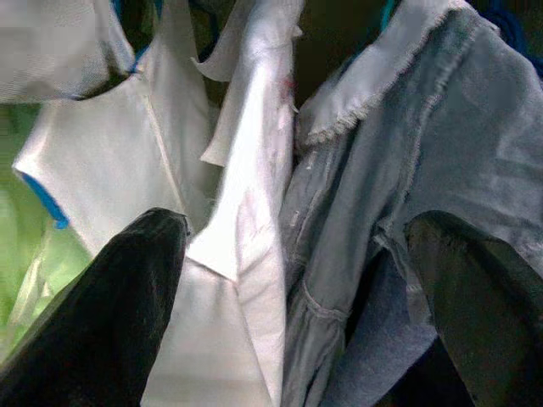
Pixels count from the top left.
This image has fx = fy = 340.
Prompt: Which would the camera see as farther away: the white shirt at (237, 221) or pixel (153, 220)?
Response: The white shirt at (237, 221) is the more distant one.

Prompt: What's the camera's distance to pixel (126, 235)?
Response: It's about 76 mm away.

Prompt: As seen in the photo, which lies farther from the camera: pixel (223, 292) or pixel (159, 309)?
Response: Pixel (223, 292) is the farther one.

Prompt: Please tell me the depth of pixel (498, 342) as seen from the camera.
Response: The depth is 65 mm.

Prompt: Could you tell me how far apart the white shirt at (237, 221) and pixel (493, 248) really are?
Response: It's about 90 mm.

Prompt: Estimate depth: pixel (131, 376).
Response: That's 69 mm.

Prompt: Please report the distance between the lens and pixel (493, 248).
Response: Roughly 72 mm.

